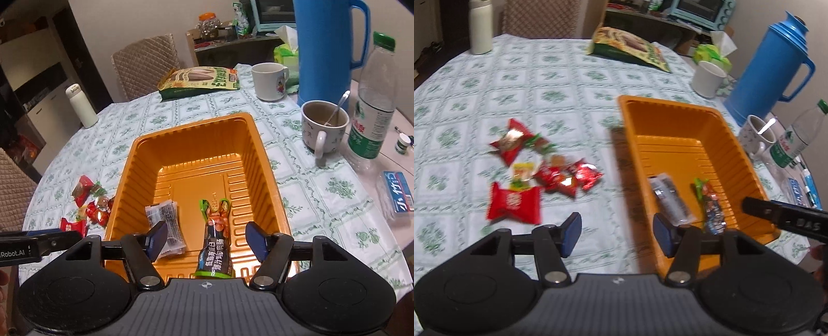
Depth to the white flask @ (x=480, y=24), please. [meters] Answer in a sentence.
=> The depth is 0.365m.
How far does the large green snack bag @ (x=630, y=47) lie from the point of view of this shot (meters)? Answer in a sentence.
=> The camera is 0.533m from the large green snack bag @ (x=630, y=47).
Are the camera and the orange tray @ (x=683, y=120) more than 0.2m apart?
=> yep
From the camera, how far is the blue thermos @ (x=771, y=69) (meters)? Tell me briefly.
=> 0.372m from the camera.
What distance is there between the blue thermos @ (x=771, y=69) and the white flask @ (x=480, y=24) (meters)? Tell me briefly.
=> Around 0.753m, point to point.
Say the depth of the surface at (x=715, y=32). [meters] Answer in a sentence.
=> That's 0.590m.
